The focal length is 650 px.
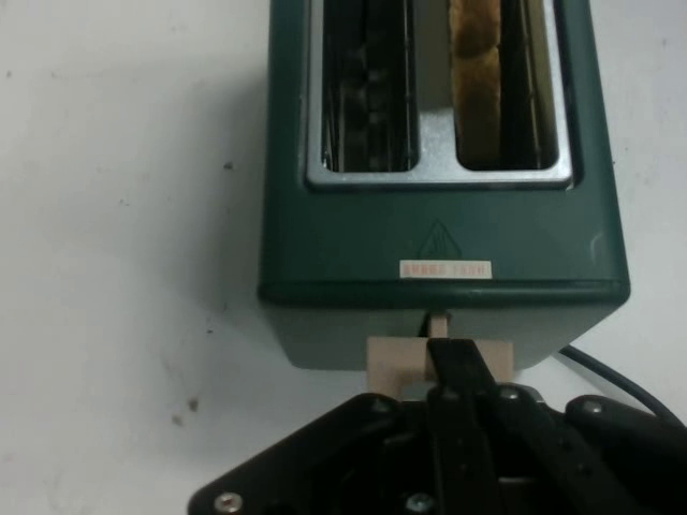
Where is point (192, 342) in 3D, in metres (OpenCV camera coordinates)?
(-0.088, 0.050, 0.380)

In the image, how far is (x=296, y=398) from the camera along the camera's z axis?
1.208ft

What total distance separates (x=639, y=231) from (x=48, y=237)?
359 mm

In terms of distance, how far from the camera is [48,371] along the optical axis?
377mm

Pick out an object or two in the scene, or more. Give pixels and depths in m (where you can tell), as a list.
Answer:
- lever [392,366]
- bread [478,75]: 0.225 m

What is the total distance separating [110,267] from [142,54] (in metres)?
0.152

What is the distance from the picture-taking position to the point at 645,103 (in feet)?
1.381

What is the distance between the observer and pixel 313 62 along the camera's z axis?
0.816 feet

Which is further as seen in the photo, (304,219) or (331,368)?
(331,368)

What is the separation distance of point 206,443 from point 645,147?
32.0 cm

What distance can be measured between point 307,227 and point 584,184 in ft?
0.321

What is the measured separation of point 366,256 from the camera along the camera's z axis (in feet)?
0.728

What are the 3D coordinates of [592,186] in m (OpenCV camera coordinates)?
(0.086, -0.025, 0.228)

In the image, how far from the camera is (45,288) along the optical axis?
39.3cm

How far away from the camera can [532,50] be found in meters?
0.256

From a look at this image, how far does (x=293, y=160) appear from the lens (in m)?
0.234

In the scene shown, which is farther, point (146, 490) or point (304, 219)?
point (146, 490)
